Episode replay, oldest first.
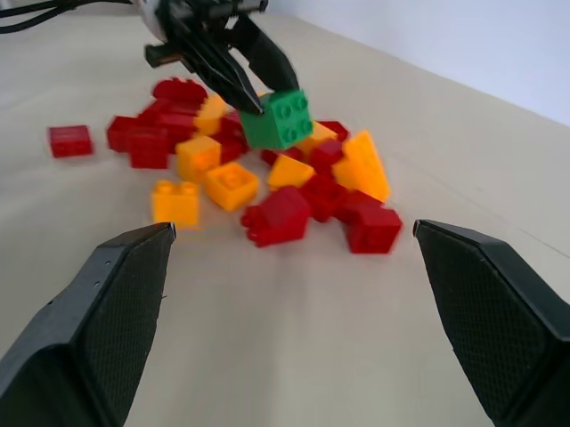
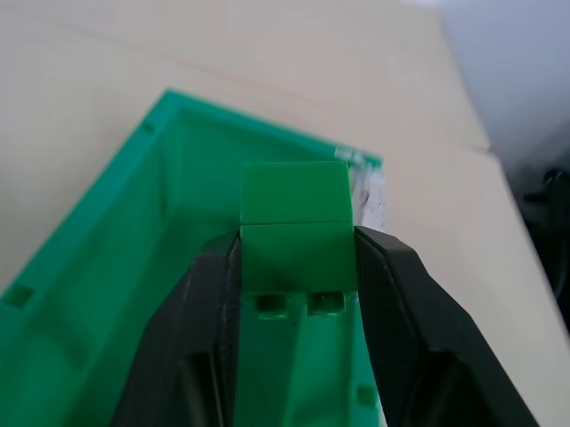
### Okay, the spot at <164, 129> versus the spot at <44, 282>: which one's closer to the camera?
The spot at <44, 282>.

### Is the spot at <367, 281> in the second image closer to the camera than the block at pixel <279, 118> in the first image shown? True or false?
True.

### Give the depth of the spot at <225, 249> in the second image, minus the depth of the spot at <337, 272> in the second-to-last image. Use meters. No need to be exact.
-0.16 m.

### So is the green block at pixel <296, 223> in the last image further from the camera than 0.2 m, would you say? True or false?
False.

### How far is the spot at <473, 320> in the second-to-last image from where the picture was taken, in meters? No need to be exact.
0.07 m.

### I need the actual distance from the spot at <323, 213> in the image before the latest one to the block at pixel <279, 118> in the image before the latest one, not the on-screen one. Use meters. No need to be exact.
0.08 m.

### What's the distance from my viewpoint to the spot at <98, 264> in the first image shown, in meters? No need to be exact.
0.07 m.

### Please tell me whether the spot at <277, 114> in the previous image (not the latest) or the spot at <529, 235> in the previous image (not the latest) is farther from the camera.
The spot at <529, 235> in the previous image (not the latest).

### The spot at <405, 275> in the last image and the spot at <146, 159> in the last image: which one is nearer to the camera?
The spot at <405, 275> in the last image.

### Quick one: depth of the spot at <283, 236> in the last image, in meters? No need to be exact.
0.09 m.

